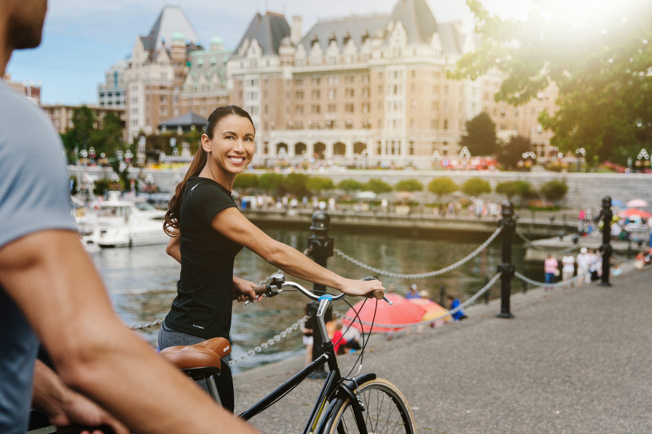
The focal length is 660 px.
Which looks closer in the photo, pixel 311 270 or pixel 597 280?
pixel 311 270

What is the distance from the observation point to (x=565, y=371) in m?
5.92

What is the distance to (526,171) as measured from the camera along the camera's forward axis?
183ft

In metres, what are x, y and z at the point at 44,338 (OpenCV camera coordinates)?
(-0.34, 0.15, 0.80)

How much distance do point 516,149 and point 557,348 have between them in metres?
63.1

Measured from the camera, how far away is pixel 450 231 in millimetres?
45164

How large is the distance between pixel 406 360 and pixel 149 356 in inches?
226

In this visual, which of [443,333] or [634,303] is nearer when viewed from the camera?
[443,333]

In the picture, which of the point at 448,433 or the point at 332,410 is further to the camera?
the point at 448,433

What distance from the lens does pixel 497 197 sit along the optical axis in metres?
52.2

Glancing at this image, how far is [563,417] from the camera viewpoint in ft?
15.6

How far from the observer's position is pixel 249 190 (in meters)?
65.2

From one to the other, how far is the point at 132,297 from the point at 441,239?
2357 centimetres

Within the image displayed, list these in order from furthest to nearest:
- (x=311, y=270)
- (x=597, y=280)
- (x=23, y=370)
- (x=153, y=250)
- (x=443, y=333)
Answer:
(x=153, y=250) > (x=597, y=280) > (x=443, y=333) > (x=311, y=270) > (x=23, y=370)

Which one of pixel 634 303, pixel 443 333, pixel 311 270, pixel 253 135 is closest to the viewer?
pixel 311 270

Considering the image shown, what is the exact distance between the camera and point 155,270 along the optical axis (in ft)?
111

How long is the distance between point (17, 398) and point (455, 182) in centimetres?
5502

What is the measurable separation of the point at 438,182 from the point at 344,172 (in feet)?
35.7

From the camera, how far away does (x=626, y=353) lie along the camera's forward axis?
21.5 ft

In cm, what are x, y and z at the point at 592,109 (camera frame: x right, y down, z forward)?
(524, -212, 1319)

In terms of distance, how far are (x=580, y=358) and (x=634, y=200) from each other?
4032 cm

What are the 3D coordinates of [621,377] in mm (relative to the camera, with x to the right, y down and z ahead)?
(2534, 1380, 5741)

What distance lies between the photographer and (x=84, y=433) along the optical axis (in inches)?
45.3
